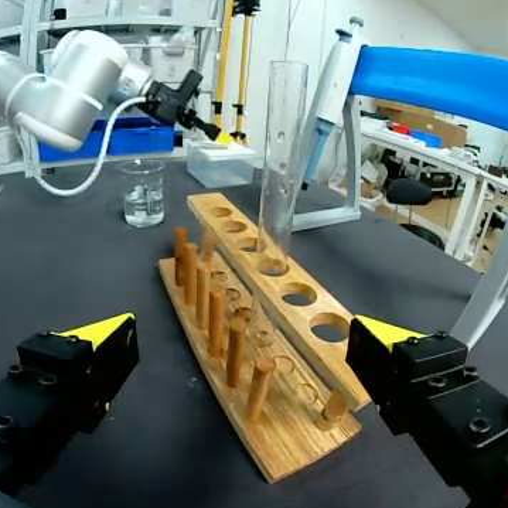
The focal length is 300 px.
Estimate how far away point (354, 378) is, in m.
0.112
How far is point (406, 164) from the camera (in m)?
2.870
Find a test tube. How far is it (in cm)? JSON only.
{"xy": [287, 88], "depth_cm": 14.4}
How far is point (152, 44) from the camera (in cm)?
144.5
